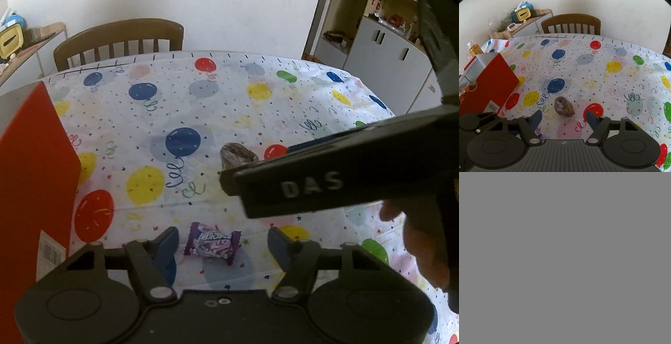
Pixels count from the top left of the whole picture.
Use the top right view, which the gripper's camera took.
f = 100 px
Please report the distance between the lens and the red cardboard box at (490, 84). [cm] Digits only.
18.4

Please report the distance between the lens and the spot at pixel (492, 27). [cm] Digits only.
55.3

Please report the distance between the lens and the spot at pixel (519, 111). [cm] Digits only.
20.6

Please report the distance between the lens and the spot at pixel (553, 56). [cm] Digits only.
30.3

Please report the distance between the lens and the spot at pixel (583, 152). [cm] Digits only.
4.7

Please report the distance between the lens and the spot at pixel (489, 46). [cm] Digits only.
49.2

